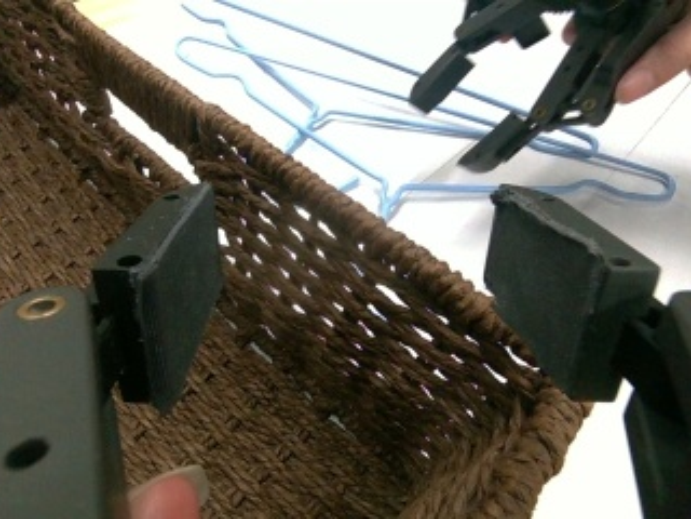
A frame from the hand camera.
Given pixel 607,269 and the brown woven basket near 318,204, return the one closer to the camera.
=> Pretty sure it's pixel 607,269.
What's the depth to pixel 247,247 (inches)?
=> 7.5 in, roughly.
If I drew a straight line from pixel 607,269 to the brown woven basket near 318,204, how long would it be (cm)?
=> It's about 8.9 cm.
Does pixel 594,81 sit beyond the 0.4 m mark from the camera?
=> No.
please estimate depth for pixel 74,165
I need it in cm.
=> Roughly 28.6 cm.
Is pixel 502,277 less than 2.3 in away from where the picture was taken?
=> No.
